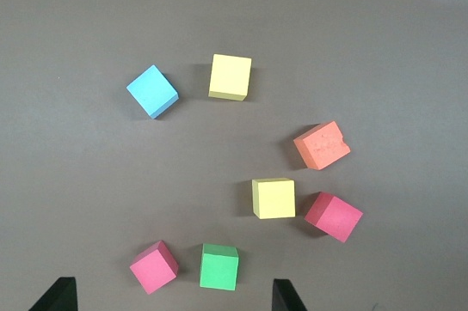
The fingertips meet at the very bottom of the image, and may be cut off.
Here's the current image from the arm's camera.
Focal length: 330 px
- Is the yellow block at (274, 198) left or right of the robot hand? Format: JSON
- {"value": "right"}
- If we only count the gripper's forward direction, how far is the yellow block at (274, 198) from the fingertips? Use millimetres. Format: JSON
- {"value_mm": 398}
